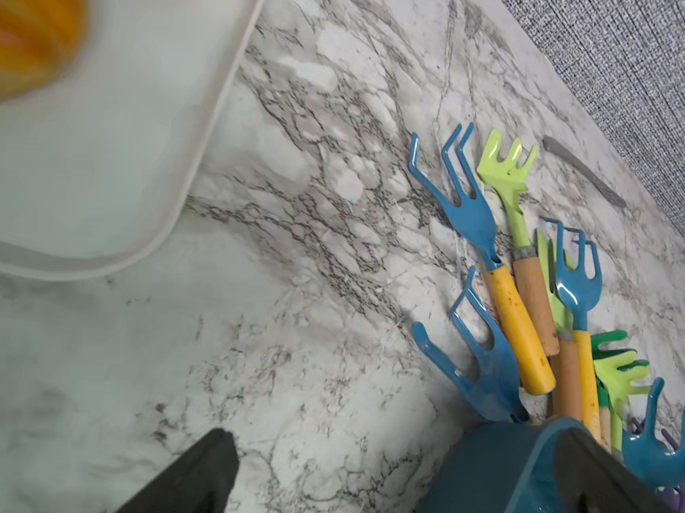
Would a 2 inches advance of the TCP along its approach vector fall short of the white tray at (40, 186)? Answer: yes
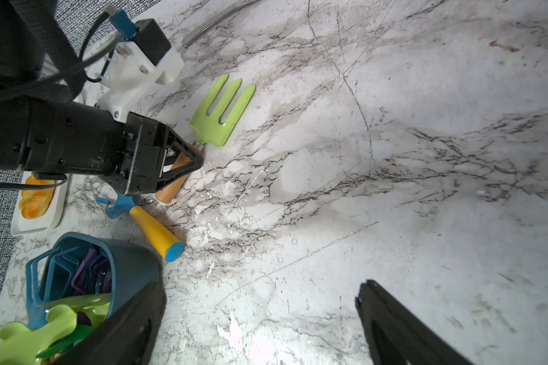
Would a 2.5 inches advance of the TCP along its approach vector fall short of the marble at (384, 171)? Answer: yes
